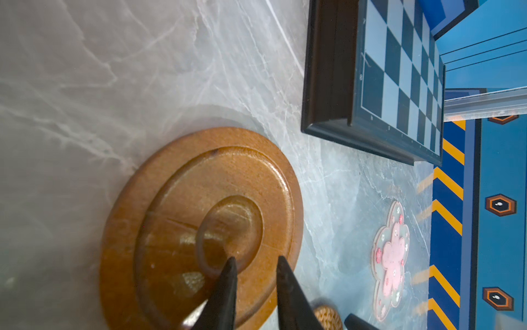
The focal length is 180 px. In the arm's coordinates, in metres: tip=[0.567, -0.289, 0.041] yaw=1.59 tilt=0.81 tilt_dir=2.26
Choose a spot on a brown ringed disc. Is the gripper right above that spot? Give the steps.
Brown ringed disc: pixel (199, 200)
Going straight down, the gripper lands at: (246, 258)
Offset right in the picture ≈ -0.026 m
Offset up in the picture ≈ 0.035 m
Picture right, in the arm's axes = (cos(yaw), sin(yaw)) = (cos(1.59), sin(1.59)) = (-0.019, 1.000)
Picture up, in the arm's axes = (-sin(yaw), cos(yaw)) = (-1.000, -0.019)
Move = offset right × picture right + offset up × picture up = -0.026 × (-0.019, 1.000) + 0.035 × (-1.000, -0.019) = (-0.035, -0.027) m
Target = tip + move = (0.567, -0.289) + (-0.035, -0.027) = (0.532, -0.316) m
Length of the move = √((-0.035)² + (-0.027)²) = 0.044 m
Lined up (within 0.02 m)? 0.044 ≥ 0.02, so no
